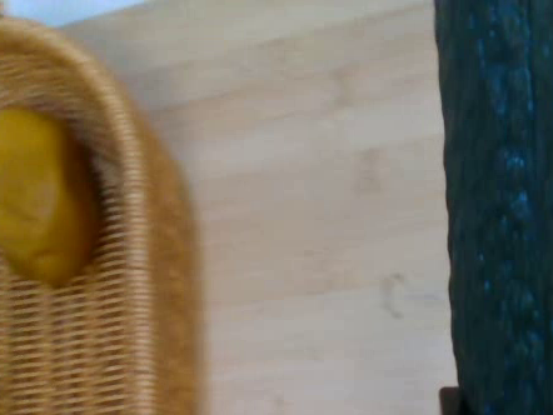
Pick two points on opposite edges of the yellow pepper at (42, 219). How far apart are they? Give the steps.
Actual size ~ 8.5 cm
Endpoints: (42, 114), (42, 283)
Size in pixels = 283 - 114 = 169 px
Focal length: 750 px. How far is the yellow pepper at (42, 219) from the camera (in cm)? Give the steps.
Distance from the camera = focal length * actual size / size in pixels = 750 * 8.5 / 169 = 37.7 cm
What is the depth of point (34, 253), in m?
0.370
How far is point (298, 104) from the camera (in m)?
0.406
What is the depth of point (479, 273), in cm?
15.0
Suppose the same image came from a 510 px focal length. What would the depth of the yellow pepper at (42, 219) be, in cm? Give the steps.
Distance from the camera = focal length * actual size / size in pixels = 510 * 8.5 / 169 = 25.7 cm
